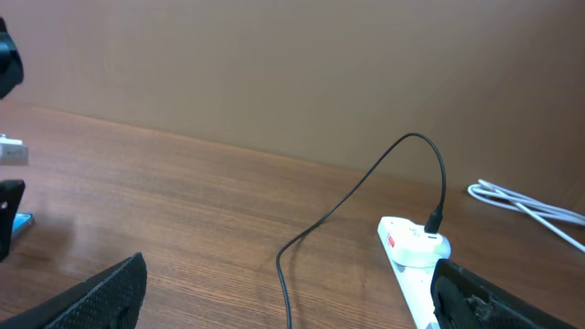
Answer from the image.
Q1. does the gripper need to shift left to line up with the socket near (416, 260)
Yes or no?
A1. no

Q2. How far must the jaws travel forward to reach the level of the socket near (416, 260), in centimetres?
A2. 18.7 cm

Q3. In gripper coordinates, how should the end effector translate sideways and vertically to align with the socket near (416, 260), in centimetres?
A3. 14.2 cm to the right and 16.8 cm down

